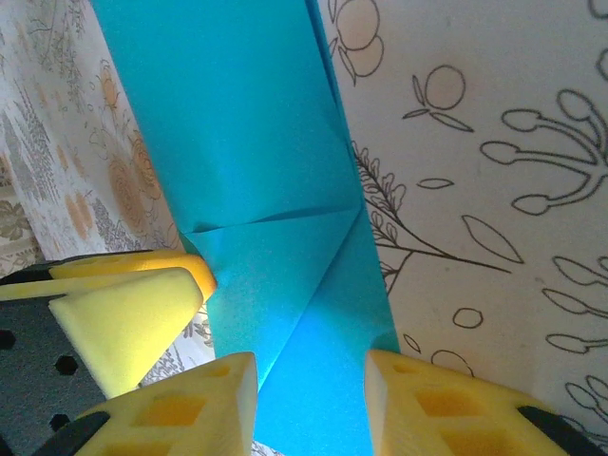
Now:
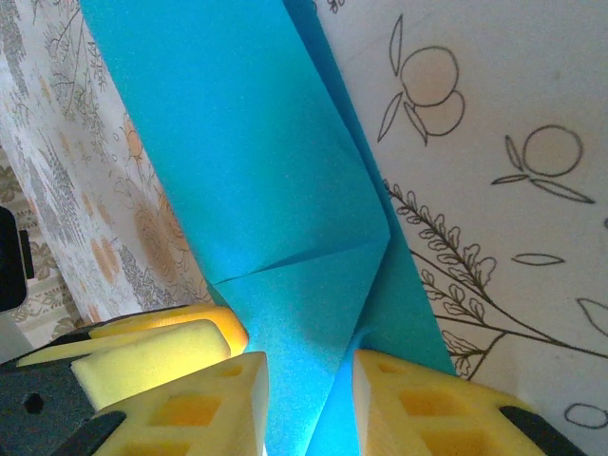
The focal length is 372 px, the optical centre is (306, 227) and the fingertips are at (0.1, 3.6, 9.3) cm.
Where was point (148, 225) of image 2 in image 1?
[121, 176]
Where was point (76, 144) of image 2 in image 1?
[53, 95]
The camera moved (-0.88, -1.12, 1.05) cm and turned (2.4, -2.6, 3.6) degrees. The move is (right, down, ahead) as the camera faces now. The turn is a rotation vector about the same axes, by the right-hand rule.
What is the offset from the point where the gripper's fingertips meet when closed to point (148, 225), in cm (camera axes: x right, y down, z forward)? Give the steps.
Match in image 1: (121, 176)
Lens distortion: small
Without the rotation = (121, 176) rotated by (-2.4, 2.6, -3.6) degrees = (140, 204)
Disparity in y = 204 − 225 = -21 px
Pixels from centre = 204 − 227 = -23 px
Depth = (focal length × move down − pixels from centre × move ahead) ÷ disparity = (372 × (-1.12) − (-23) × 1.05) ÷ (-21) = (-416.64 − (-24.15)) ÷ (-21) = -392.49 ÷ (-21) = 18.7 cm
Right of the camera = (x − centre x) × depth ÷ focal length = (148 − 306) × 18.7 ÷ 372 = -7.9 cm
Down from the camera = (y − centre y) × depth ÷ focal length = (225 − 227) × 18.7 ÷ 372 = -0.1 cm
From the fingertips = (right, down, depth) − fingertips = (-7.9, -0.1, 18.7) − (0.1, 3.6, 9.3) = (-8.0, -3.7, 9.4) cm
Between the fingers? no
